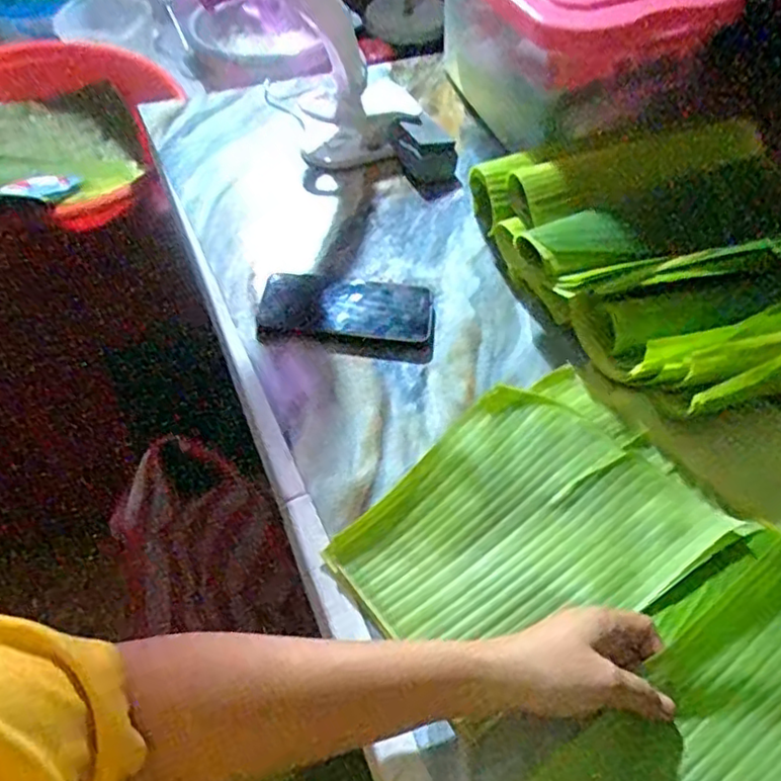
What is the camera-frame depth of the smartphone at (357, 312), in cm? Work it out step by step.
Edges: (257, 308), (435, 327)
Physical span parallel to the image plane ~ 17.1 cm
Apparent span = sqrt((435 - 257)**2 + (327 - 308)**2) = 179 px
Focal length ~ 680 px
Depth = focal length * physical span / apparent span = 680 * 17.1 / 179 = 65.0 cm
